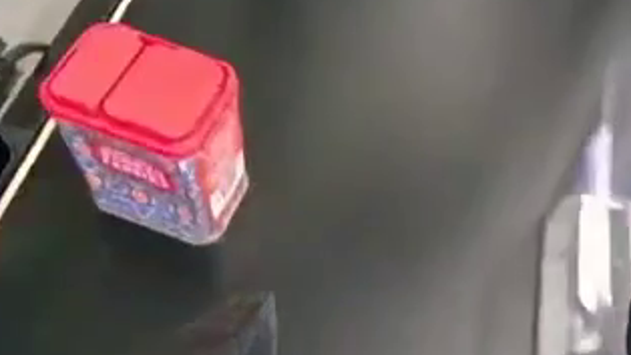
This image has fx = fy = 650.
Query: Quick one: is the red box under 5cm wide?
Result: no
